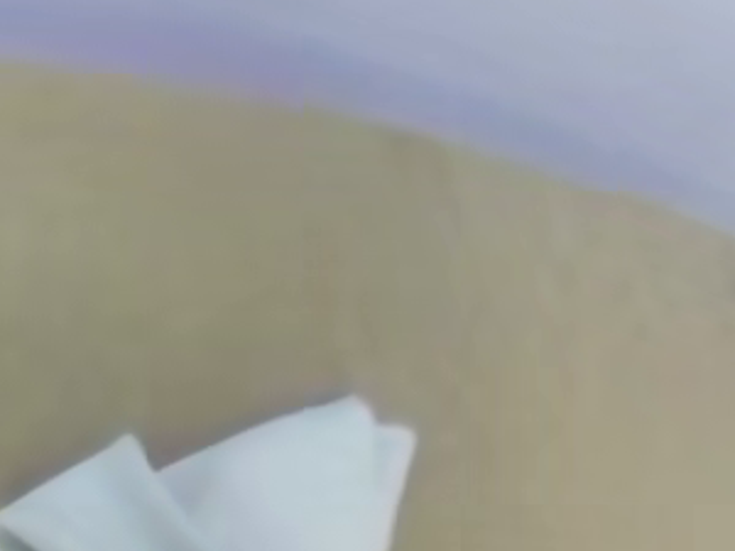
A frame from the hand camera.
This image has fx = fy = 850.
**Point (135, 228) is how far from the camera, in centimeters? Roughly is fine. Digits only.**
29

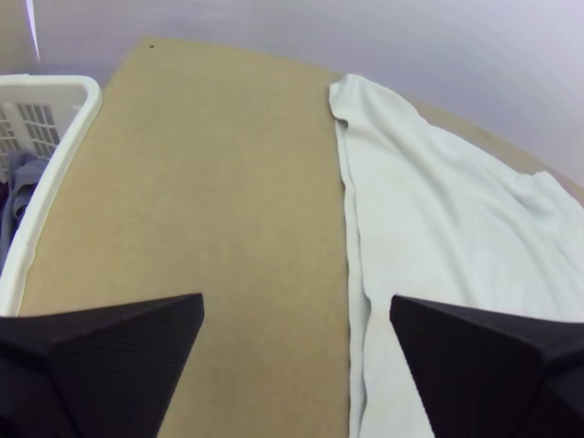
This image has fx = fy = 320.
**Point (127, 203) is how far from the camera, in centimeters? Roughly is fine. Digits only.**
27

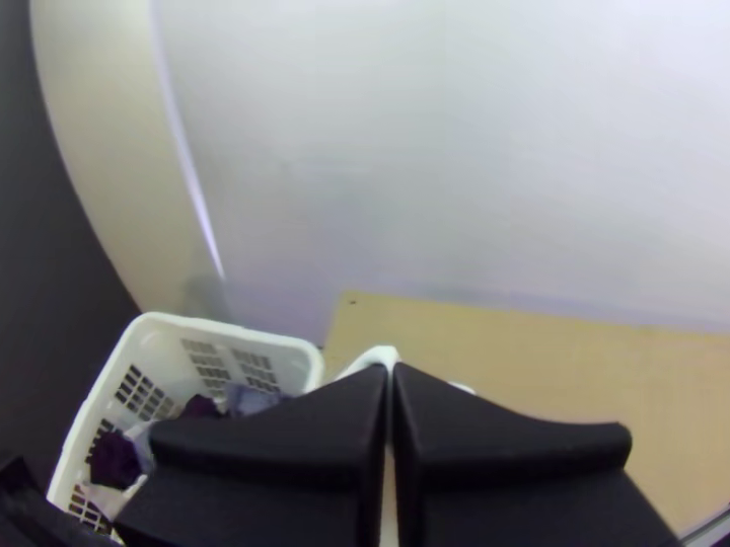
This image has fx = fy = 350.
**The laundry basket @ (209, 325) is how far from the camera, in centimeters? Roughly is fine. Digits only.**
56

